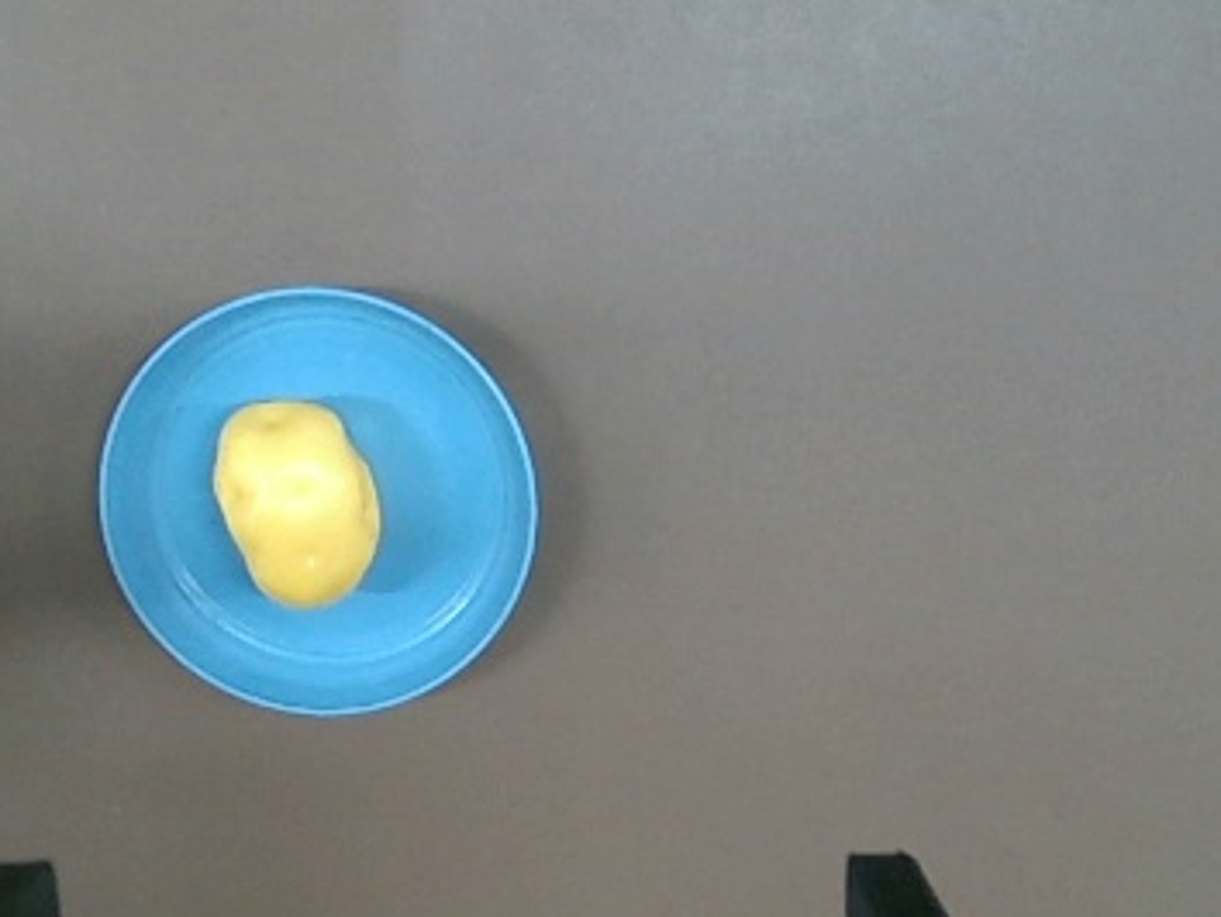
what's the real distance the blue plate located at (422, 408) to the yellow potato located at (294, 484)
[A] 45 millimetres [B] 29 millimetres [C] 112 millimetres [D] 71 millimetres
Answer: D
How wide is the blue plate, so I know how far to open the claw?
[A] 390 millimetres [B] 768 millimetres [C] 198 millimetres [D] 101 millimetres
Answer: C
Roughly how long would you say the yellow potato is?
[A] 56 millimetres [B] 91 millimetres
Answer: B
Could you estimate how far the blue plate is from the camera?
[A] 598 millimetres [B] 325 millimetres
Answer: A
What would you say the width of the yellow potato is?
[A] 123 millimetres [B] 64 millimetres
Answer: B
